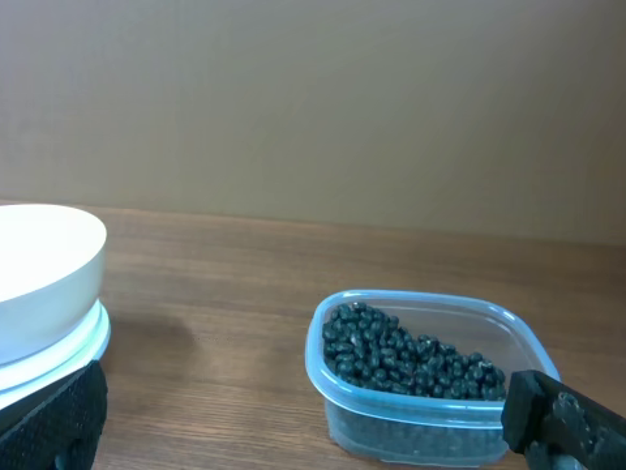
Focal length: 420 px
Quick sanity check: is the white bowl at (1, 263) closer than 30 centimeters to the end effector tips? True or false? False.
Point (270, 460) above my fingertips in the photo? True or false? False.
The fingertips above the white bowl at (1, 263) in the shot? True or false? False.
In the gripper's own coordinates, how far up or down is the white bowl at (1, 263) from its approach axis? 10.6 centimeters down.
